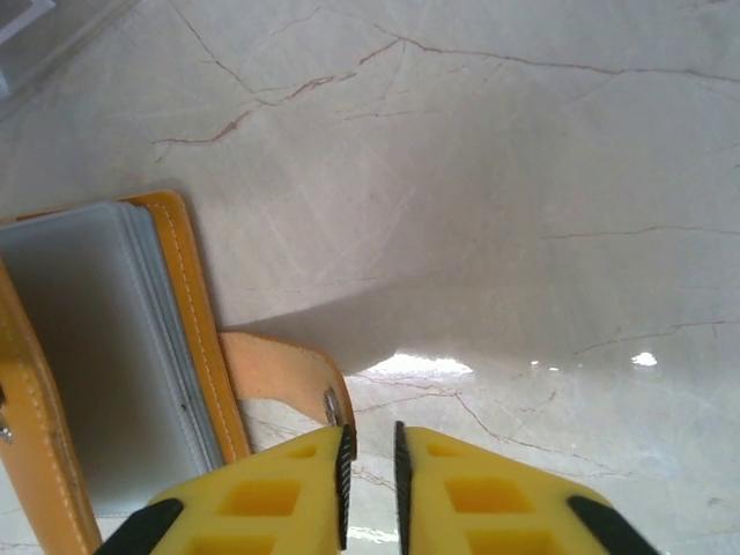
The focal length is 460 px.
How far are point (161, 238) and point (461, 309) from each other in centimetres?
7.7

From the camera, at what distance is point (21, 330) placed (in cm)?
9.2

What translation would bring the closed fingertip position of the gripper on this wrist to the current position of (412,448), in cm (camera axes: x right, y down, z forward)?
(0.7, -0.6, -1.5)

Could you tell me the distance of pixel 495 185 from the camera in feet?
0.336

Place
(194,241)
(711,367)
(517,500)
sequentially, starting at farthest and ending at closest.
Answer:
1. (194,241)
2. (711,367)
3. (517,500)

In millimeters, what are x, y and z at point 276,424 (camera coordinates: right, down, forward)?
(-26, 43, 135)

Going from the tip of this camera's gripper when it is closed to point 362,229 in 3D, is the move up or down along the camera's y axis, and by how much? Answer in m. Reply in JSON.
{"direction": "up", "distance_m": 0.047}

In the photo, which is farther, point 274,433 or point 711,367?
point 274,433

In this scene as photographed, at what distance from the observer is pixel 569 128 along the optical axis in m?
0.096

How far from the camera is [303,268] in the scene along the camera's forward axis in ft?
0.391

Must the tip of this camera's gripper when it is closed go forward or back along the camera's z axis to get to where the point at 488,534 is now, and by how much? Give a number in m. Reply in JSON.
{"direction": "back", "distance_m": 0.035}

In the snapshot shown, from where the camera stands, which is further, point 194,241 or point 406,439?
point 194,241

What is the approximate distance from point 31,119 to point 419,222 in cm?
11.2

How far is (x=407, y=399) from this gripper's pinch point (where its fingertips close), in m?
0.032

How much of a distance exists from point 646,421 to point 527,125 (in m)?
0.077

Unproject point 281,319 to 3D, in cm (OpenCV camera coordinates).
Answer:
(-2.3, 1.1, 12.5)

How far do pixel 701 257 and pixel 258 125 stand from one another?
0.105 meters

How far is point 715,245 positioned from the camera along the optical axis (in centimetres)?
9.5

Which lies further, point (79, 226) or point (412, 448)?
point (79, 226)

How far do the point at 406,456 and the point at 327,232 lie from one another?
5.9cm

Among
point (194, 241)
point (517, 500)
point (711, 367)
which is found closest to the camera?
point (517, 500)

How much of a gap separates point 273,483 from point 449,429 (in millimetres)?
65

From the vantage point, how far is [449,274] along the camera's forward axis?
0.363 ft

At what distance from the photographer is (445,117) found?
10.1 cm

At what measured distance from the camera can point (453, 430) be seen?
12.2 cm

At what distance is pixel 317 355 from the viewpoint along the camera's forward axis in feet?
0.383

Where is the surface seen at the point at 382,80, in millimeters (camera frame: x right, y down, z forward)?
(4, -45, 102)
